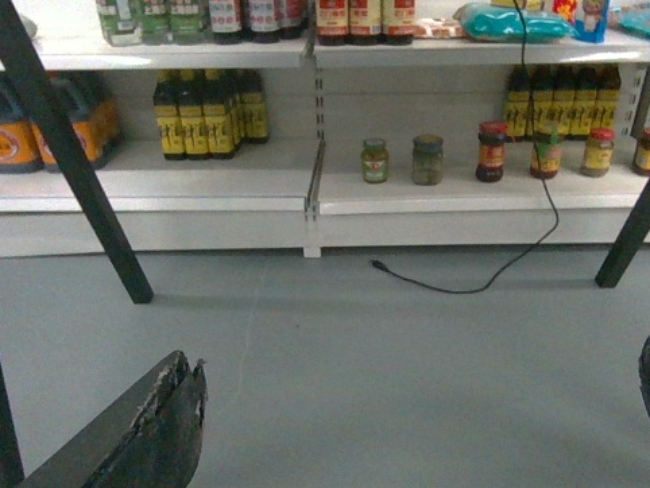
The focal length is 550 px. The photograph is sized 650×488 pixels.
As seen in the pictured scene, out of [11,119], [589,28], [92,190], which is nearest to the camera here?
[92,190]

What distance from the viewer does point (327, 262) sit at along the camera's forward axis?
1.33m

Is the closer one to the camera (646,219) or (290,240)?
(646,219)

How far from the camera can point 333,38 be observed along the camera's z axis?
1.16 m

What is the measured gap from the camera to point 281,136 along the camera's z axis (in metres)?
1.59

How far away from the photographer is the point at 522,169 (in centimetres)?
134.1

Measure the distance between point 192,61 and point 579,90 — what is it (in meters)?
0.99

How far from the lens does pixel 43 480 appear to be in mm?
73

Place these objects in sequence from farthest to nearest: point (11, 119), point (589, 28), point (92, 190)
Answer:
point (11, 119), point (589, 28), point (92, 190)

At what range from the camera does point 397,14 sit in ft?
3.65

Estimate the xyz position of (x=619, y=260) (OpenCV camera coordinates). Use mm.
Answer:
(636, 36, 1129)

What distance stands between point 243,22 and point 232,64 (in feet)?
0.41

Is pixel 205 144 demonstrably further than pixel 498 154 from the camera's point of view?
Yes

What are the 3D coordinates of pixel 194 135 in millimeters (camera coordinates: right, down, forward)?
(-331, -279, 1415)

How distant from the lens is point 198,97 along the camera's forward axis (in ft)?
4.50

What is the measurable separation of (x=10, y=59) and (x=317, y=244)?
72.5 cm

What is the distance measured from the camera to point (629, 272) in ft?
4.06

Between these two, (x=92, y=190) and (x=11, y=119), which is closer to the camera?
(x=92, y=190)

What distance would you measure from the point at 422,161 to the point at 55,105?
0.75m

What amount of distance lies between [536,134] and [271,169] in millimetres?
653

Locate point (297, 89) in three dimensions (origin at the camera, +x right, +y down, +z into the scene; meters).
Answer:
(-0.076, -0.429, 1.513)

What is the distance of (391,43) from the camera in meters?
1.15

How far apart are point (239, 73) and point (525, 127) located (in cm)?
79.5
